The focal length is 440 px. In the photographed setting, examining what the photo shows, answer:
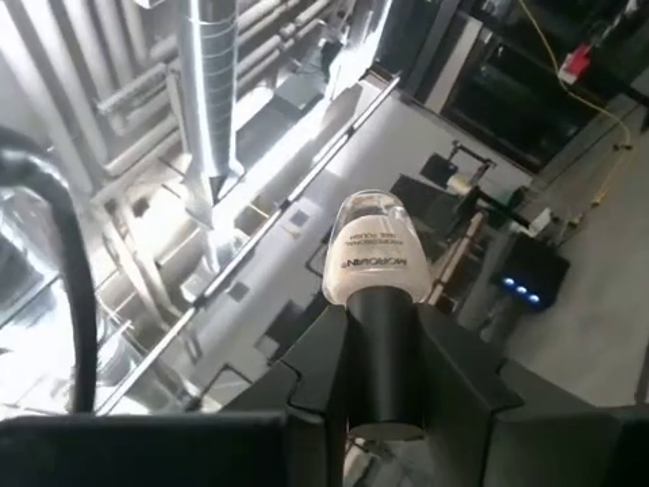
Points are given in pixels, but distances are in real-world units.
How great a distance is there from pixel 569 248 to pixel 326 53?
9.293 feet

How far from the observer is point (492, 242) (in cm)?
406.1

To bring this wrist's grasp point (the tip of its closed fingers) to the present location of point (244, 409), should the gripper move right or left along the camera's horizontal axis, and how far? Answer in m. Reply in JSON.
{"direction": "left", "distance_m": 0.026}

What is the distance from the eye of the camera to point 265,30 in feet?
11.186

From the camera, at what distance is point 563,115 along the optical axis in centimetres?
478.5

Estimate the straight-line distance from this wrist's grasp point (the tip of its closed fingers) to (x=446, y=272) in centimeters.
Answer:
374.4

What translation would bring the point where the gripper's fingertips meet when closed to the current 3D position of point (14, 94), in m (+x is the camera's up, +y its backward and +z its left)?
(0.703, -1.937, 1.431)

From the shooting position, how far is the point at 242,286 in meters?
3.979

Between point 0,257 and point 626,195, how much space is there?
13.882ft

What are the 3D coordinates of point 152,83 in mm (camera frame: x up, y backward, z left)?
(984, -2727, 1056)

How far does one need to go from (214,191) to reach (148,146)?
21.89 inches

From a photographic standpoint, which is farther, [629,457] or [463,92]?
[463,92]

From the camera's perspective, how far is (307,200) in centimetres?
438.7

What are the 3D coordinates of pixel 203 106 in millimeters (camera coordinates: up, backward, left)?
(815, -2632, 716)

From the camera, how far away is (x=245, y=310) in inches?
153.36

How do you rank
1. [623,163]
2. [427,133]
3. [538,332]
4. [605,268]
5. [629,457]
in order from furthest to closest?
[427,133] > [623,163] > [538,332] > [605,268] > [629,457]

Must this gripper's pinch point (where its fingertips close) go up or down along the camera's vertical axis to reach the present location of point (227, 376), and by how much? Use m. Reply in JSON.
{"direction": "down", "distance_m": 1.078}

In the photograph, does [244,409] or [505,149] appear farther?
[505,149]

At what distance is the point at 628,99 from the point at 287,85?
3.460m

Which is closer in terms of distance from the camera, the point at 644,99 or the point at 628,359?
the point at 628,359

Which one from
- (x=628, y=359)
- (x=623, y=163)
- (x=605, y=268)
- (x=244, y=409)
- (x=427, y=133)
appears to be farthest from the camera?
(x=427, y=133)

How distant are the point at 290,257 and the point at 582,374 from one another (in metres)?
2.536

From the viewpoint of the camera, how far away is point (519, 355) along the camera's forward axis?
339.8cm

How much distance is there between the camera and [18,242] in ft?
7.521

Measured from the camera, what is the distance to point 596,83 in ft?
14.140

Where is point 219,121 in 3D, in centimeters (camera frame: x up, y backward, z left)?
(76.5, -276.8, 65.2)

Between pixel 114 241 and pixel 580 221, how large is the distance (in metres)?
3.984
